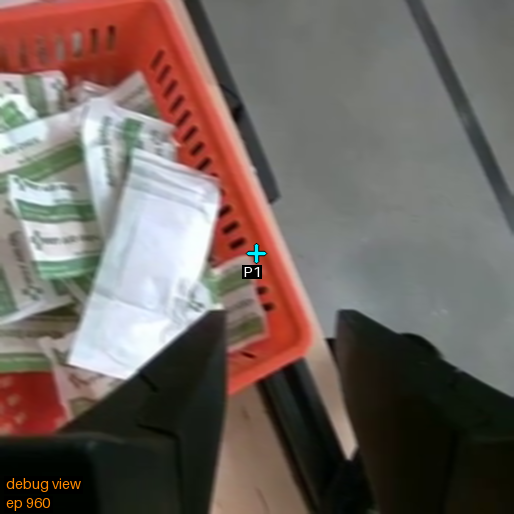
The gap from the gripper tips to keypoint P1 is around 0.08 m.
